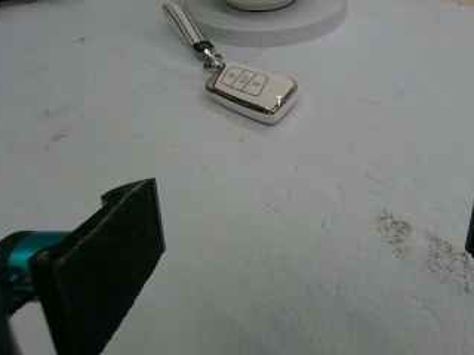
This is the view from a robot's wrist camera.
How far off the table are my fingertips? Approx. 5.5 cm
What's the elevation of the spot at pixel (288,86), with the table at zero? Approx. 1.5 cm
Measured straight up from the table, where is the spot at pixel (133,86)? Approx. 0.0 cm
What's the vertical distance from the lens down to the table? Approx. 14.6 cm
